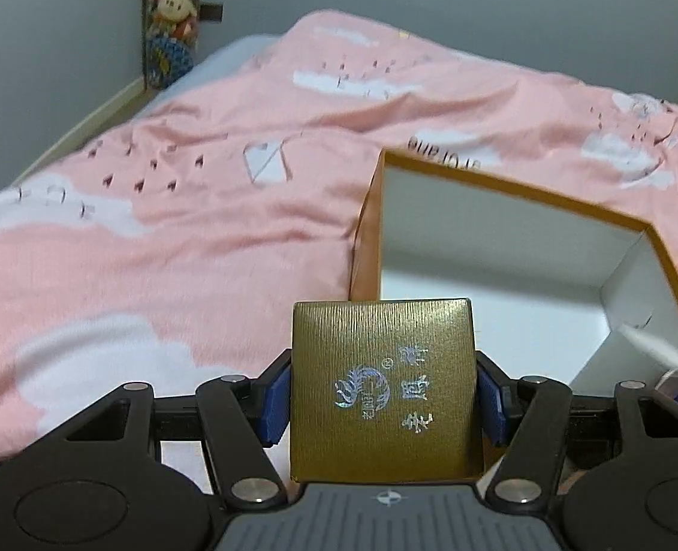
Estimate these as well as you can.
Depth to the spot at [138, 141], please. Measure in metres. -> About 0.493m
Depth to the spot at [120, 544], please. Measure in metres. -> About 0.048m
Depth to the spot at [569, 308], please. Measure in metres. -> About 0.437m
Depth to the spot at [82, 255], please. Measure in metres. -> About 0.288m
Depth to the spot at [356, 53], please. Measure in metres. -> About 0.894m
